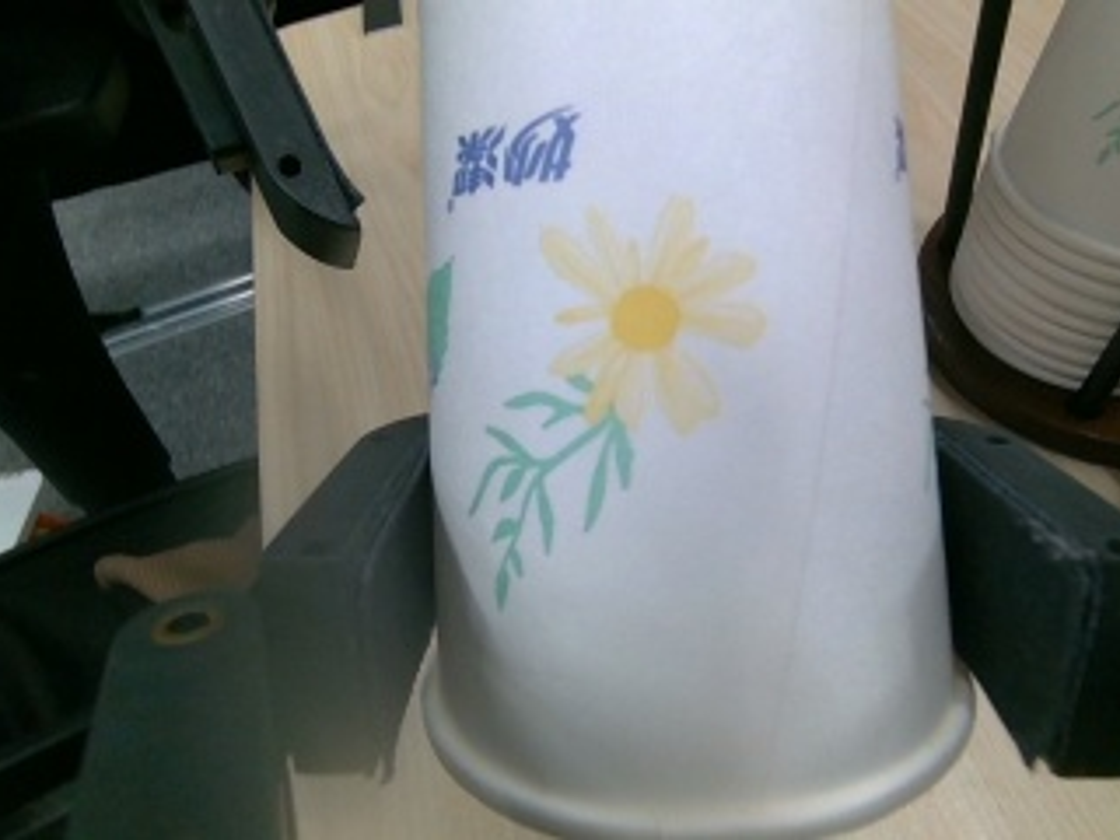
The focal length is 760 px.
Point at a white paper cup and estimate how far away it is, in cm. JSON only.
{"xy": [698, 684], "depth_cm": 5.8}
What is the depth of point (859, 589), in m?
0.06
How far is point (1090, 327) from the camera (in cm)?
17.6
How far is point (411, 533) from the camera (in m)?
0.07
